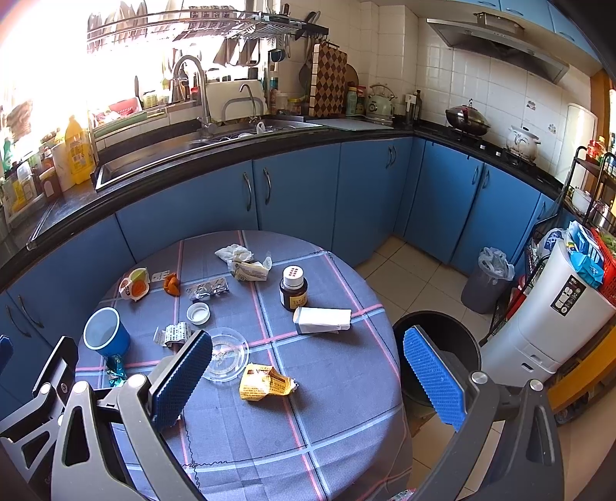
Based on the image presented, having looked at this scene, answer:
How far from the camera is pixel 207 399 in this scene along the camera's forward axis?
0.853ft

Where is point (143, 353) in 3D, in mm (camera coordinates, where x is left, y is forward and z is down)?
(269, 296, 149)

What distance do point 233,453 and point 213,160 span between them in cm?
57.3

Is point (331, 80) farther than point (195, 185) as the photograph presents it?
Yes

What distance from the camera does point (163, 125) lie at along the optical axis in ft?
2.395

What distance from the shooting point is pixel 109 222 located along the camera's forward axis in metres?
0.369

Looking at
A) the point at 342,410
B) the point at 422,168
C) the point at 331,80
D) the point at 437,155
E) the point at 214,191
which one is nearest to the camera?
the point at 342,410

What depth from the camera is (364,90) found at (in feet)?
4.316

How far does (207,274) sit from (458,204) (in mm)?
1338

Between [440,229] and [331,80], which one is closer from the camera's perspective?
[331,80]

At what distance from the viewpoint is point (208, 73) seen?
734 mm

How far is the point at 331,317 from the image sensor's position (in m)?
0.336

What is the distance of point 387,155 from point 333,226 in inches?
18.04

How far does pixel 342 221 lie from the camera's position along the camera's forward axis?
1041mm

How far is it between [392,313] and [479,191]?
84.5cm

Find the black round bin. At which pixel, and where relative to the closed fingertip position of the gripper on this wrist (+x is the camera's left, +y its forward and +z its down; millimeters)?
[443, 339], offset (-323, 349, 149)

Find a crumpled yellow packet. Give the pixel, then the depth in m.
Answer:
(265, 383), 0.259 m

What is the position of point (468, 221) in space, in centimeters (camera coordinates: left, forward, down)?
(-95.0, 115.1, -23.8)

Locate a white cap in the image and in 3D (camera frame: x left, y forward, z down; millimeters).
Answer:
(293, 276), at (21, 349, 22)

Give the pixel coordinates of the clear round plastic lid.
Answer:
(227, 354)

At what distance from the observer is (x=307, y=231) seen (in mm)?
897
